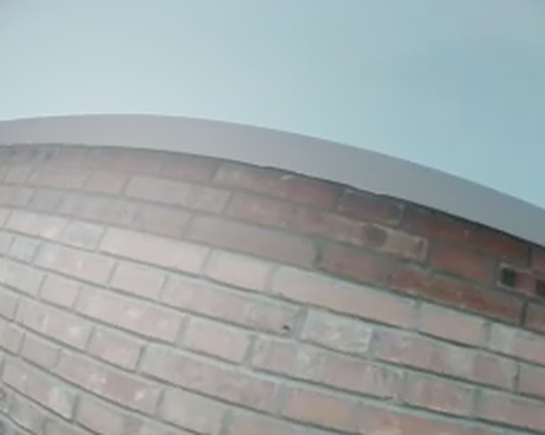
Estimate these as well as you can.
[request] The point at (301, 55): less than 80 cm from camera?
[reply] Yes
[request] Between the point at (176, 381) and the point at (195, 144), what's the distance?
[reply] 38.0 cm
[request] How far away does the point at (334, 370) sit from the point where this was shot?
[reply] 43.3 cm
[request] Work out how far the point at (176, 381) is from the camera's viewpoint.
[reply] 48.7 cm
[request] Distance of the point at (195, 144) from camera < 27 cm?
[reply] No
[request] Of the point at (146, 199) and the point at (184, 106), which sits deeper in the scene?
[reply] The point at (146, 199)
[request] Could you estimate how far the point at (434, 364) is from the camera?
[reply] 39.8 cm
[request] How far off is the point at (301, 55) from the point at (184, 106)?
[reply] 19.8 cm
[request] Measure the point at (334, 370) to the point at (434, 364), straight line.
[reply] 15.4 cm
